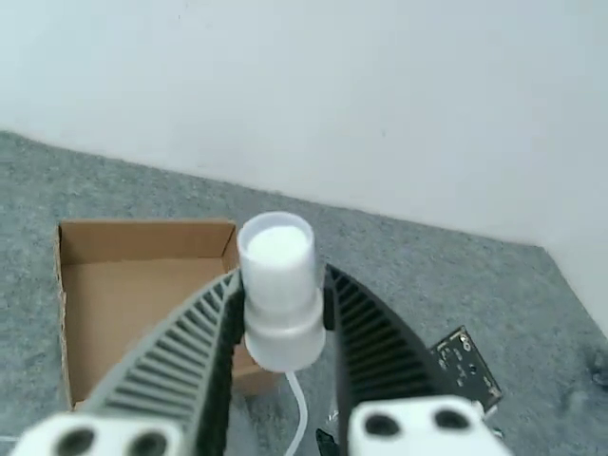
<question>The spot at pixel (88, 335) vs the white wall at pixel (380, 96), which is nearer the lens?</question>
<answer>spot at pixel (88, 335)</answer>
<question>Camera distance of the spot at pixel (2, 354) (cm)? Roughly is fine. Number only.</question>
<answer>39</answer>
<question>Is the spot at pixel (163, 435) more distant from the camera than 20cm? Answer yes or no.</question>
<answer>no</answer>
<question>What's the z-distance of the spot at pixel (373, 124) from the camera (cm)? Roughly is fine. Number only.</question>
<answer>61</answer>
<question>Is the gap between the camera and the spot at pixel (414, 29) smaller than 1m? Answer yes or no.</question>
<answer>yes</answer>
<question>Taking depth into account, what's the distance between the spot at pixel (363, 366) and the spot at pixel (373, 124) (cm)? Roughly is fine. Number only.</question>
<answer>56</answer>
